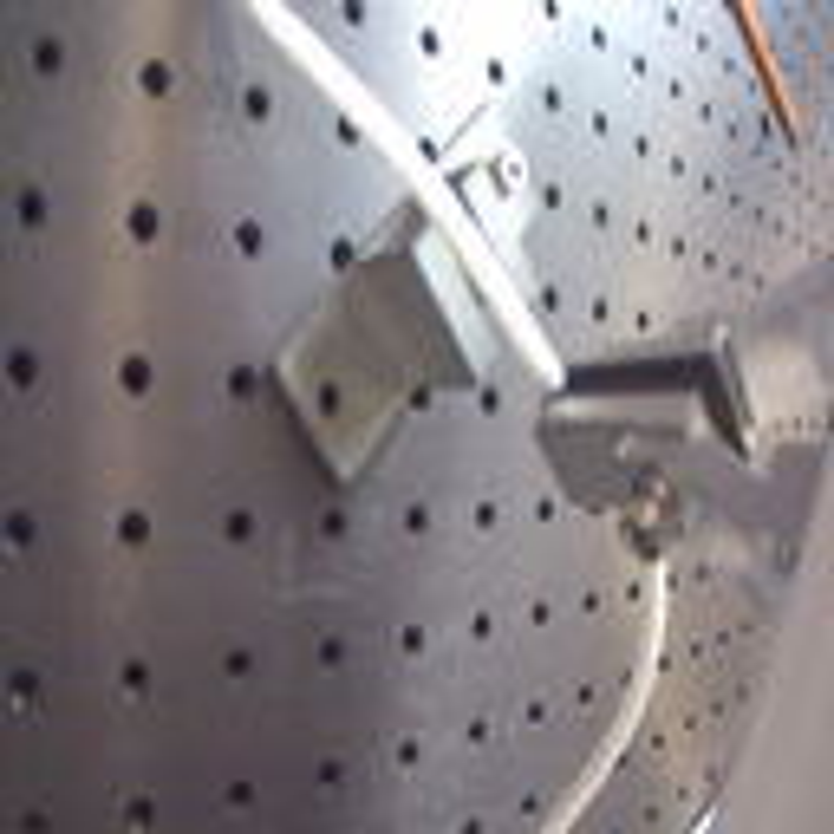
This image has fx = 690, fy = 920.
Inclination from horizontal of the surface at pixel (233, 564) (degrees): 0
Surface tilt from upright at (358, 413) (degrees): 85
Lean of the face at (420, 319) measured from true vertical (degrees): 1
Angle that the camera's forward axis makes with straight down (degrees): 36
